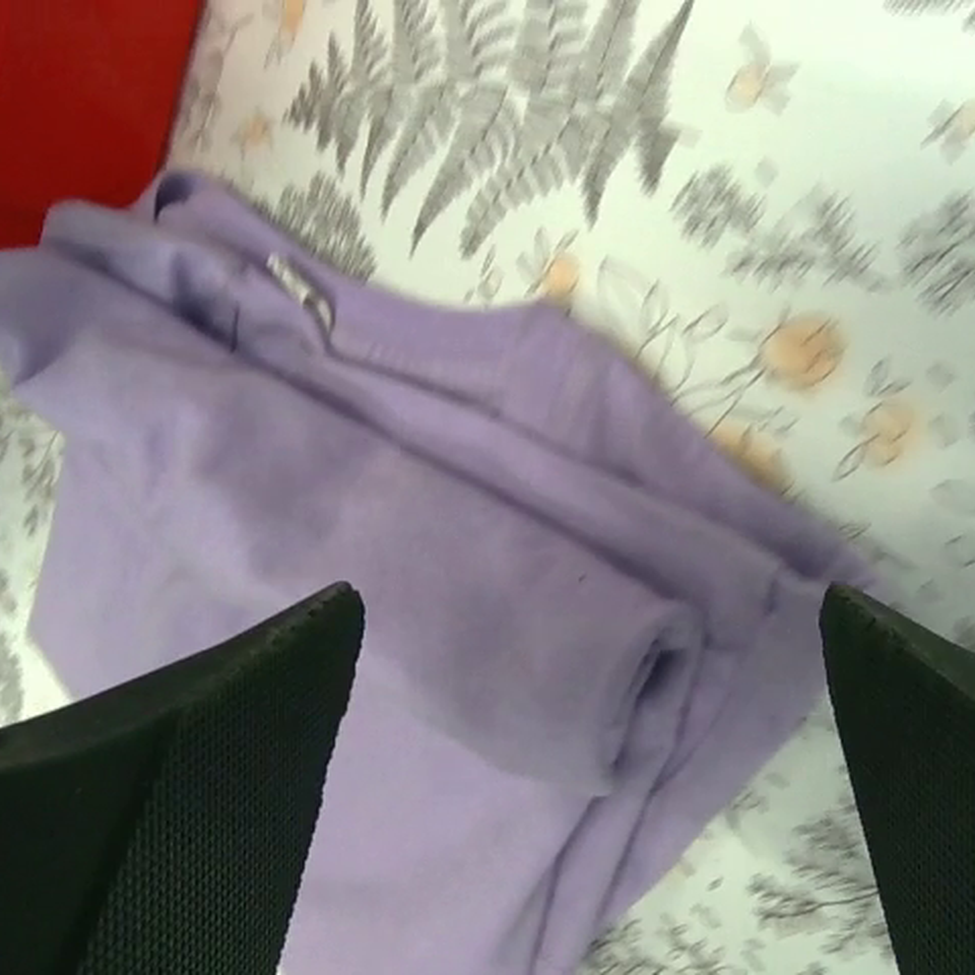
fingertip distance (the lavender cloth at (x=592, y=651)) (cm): 2.7
